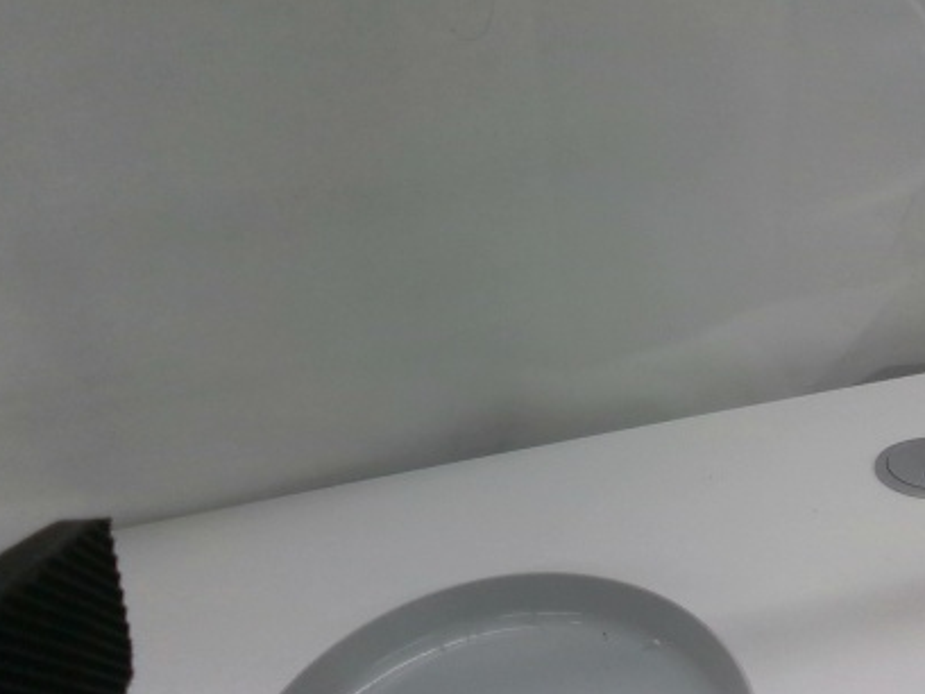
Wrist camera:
| horizontal and vertical end effector correction for the grey bowl @ column 513, row 665 | left 1 cm, then down 21 cm |
| the grey bowl @ column 513, row 665 depth along approach from the gripper tips | 24 cm |
